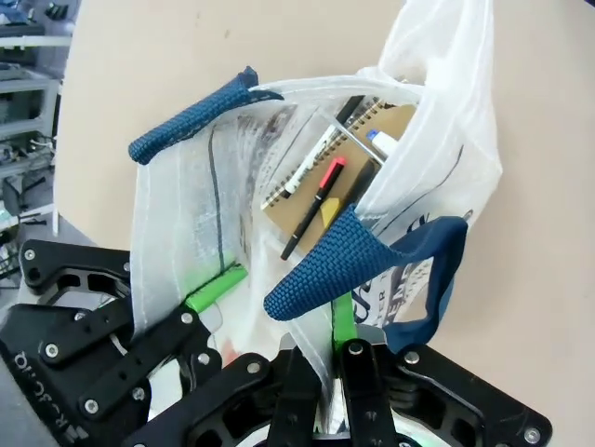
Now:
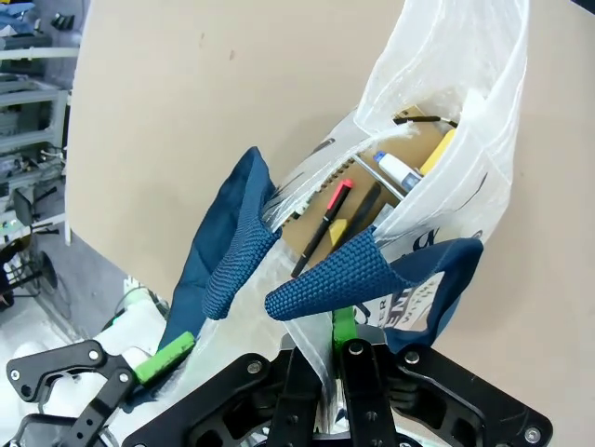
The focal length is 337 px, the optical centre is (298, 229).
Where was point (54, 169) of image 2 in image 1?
[43, 159]
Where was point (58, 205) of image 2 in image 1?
[46, 195]
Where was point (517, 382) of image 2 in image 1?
[510, 370]
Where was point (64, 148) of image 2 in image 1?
[54, 138]
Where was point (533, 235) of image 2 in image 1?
[526, 218]
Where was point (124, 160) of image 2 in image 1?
[114, 141]
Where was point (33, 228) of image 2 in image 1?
[20, 218]
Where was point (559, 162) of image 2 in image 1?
[552, 146]
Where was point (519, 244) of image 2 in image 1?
[512, 227]
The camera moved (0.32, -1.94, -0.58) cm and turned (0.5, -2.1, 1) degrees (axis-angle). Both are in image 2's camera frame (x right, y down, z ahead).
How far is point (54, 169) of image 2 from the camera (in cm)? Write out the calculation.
Same point in image 1: (43, 159)
Lens distortion: too large to triangulate
Depth ≈ 163.5 cm
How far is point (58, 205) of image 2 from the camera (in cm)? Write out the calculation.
Same point in image 1: (46, 195)
Lens distortion: too large to triangulate
Depth ≈ 191.6 cm
